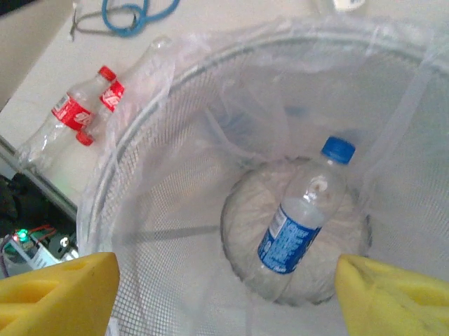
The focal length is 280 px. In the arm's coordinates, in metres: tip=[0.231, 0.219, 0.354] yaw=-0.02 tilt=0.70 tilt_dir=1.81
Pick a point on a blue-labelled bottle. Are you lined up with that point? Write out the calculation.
Blue-labelled bottle: pixel (302, 223)
Going straight down, the gripper lands at: (269, 237)
Gap right in the picture ≈ 0.038 m
Gap up in the picture ≈ 0.016 m
Picture right, in the arm's axes = (cos(yaw), sin(yaw)) = (cos(-0.02), sin(-0.02)) = (1.000, -0.020)
Picture up, in the arm's axes = (-sin(yaw), cos(yaw)) = (0.020, 1.000)
Move = gap right * picture right + gap up * picture up = 0.038 * (1.000, -0.020) + 0.016 * (0.020, 1.000) = (0.038, 0.015) m
Target = tip + move = (0.231, 0.219) + (0.038, 0.015) = (0.269, 0.234) m
Length of the move = sqrt(0.038^2 + 0.015^2) = 0.041 m
Lined up (within 0.02 m)? 0.041 >= 0.02, so no
